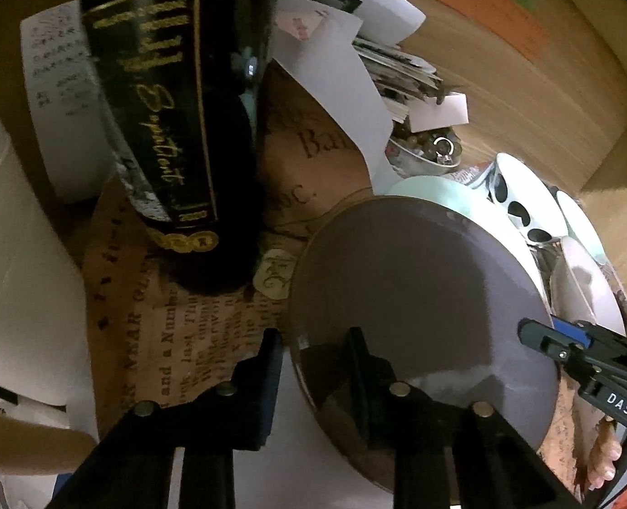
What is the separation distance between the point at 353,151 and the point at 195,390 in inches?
6.65

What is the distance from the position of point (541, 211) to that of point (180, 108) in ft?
1.248

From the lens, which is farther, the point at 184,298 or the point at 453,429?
the point at 184,298

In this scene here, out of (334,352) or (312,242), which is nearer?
(334,352)

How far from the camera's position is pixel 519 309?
6.45 inches

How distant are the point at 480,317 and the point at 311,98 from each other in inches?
6.75

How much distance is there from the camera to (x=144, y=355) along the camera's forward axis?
0.451 feet

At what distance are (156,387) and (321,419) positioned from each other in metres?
0.101

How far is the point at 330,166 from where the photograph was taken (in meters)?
0.167

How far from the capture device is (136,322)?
0.473 feet

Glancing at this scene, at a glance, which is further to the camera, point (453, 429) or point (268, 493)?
point (268, 493)

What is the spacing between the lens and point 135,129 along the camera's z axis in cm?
6.9

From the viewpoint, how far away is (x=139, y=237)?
15.4 cm

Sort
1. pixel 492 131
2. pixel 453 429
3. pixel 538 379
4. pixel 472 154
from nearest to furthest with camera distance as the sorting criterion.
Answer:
pixel 453 429 → pixel 538 379 → pixel 492 131 → pixel 472 154

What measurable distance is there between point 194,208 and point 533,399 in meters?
0.216

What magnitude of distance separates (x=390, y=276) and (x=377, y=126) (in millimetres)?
107

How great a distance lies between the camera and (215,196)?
0.346ft

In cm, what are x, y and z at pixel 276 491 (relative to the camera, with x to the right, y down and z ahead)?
(-1.8, 11.6, 9.8)

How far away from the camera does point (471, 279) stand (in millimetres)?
177

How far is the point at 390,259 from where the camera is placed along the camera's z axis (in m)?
0.170

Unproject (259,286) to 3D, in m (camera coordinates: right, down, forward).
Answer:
(-0.034, 0.019, 0.169)

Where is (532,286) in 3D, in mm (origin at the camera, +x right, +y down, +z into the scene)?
(173, 23, 169)

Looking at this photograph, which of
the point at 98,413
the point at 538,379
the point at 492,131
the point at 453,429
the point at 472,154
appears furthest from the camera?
the point at 472,154
